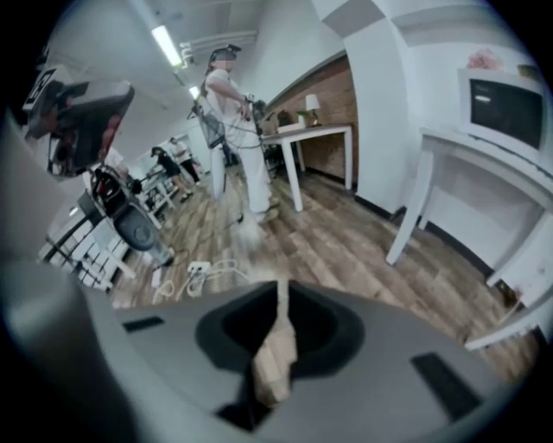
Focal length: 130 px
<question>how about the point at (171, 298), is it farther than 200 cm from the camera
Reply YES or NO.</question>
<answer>NO.</answer>
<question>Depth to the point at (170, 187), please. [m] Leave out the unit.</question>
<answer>3.501</answer>
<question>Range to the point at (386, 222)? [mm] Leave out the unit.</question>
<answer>924</answer>
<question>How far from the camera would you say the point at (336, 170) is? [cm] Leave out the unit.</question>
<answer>163.1</answer>
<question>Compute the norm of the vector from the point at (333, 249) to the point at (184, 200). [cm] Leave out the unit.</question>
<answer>379.6</answer>
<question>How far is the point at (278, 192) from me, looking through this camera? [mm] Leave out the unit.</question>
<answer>1891</answer>
